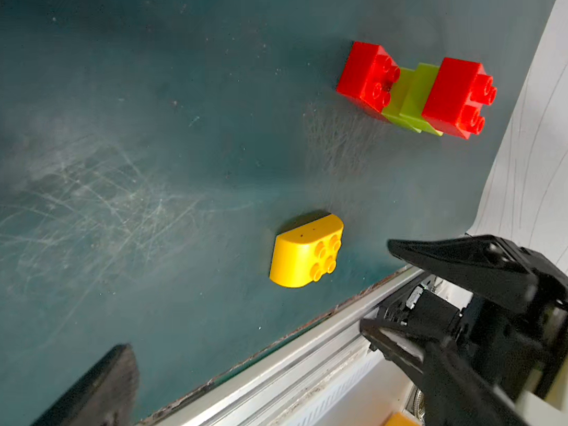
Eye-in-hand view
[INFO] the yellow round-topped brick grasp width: 52 mm.
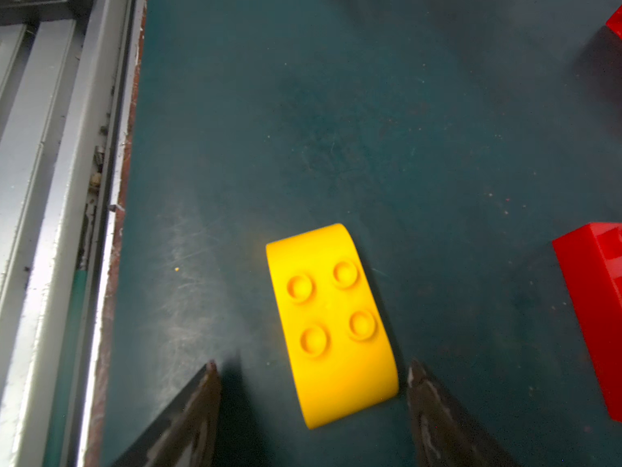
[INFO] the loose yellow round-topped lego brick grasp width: 32 mm.
